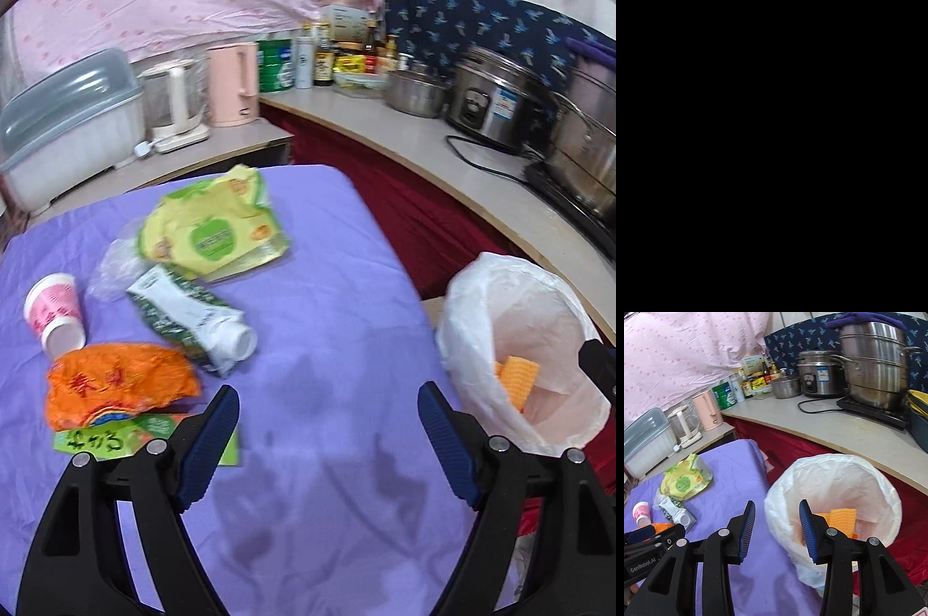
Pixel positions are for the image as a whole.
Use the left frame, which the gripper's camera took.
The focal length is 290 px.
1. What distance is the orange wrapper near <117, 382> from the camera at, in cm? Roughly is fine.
19 cm
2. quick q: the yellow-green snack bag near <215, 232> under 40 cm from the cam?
yes
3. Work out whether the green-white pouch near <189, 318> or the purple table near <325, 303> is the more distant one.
the purple table
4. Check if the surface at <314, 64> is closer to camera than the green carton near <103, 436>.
no
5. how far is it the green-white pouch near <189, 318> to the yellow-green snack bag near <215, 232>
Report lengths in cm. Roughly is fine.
10 cm
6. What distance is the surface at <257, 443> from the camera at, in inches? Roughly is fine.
8 in
